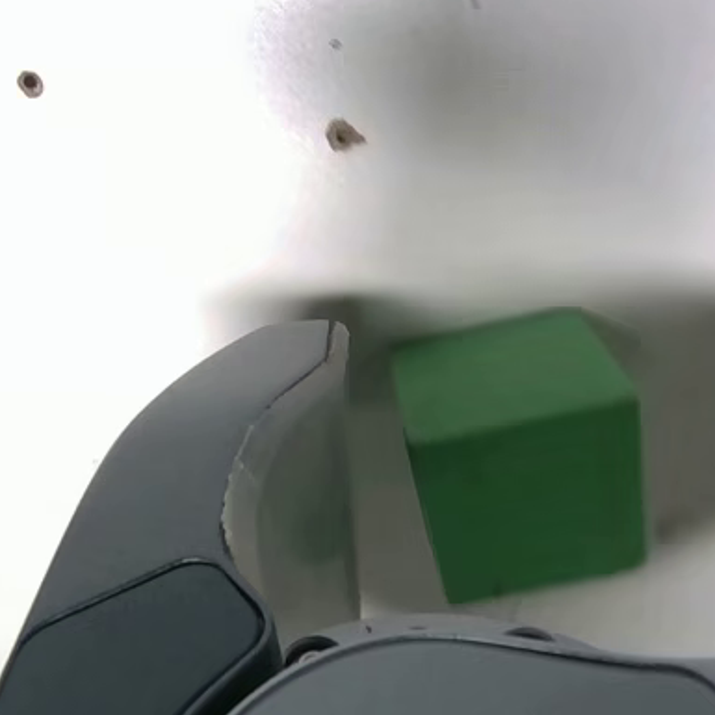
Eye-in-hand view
Before the grasp: does the green cube fit within a 0.074 m grip aperture?
[A] No [B] Yes
Answer: B
Please tell me the depth of the green cube as seen from the camera.
[A] 0.034 m [B] 0.127 m [C] 0.065 m
Answer: B
